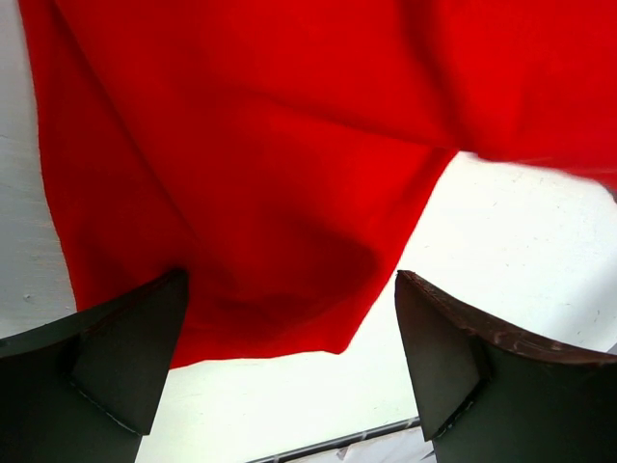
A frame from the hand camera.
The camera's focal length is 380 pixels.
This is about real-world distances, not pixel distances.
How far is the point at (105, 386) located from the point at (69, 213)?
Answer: 6 cm
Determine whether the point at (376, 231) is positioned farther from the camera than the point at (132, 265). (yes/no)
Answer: Yes
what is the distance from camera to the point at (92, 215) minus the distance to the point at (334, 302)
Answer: -7 cm
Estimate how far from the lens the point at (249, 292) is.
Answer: 17 cm
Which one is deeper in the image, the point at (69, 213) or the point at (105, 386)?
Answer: The point at (69, 213)
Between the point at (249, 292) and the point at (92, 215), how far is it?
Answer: 7 cm
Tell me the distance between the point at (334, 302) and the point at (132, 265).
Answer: 9 cm
